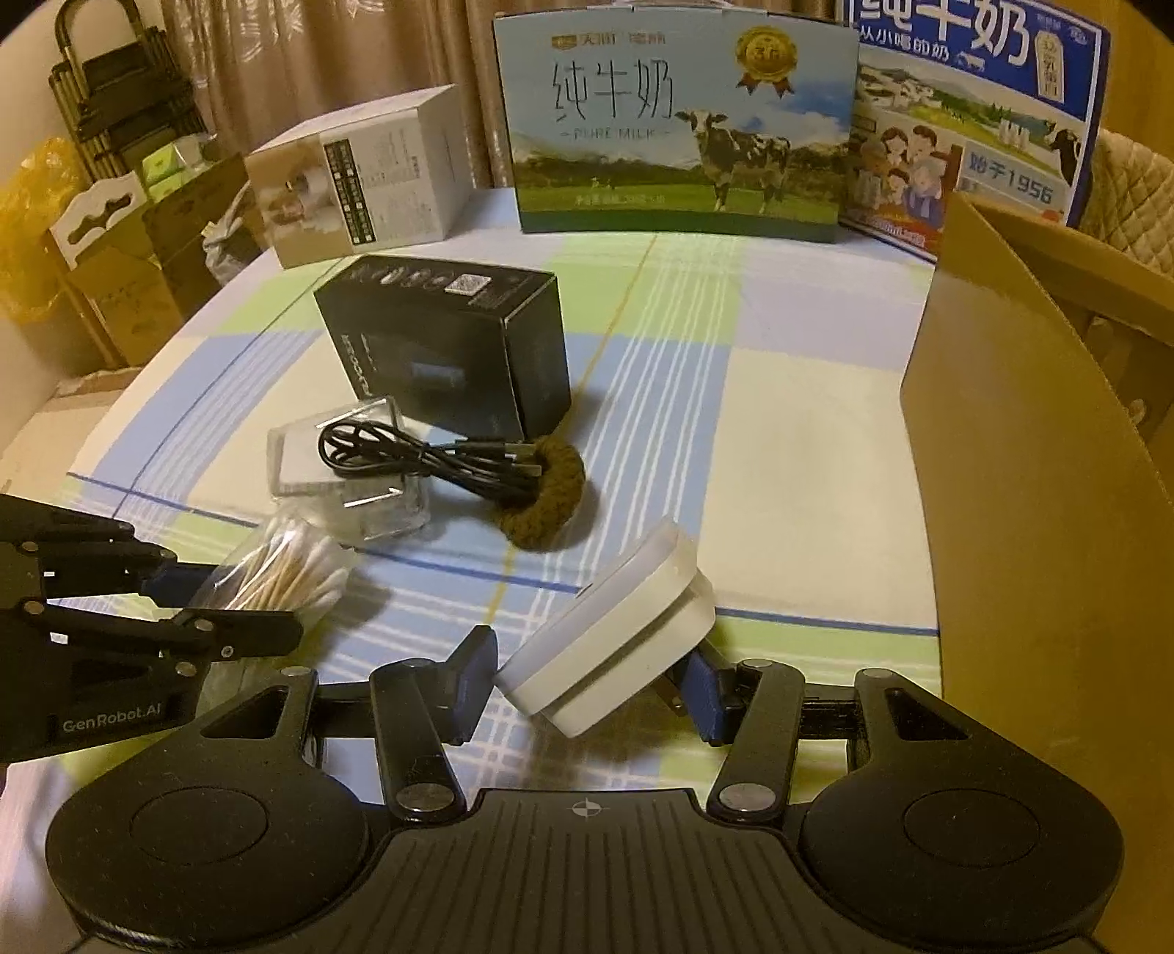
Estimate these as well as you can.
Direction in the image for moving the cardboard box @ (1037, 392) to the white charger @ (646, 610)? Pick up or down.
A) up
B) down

B

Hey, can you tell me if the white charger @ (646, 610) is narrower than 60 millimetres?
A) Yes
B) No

A

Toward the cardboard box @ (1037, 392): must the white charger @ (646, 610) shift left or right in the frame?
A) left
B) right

B

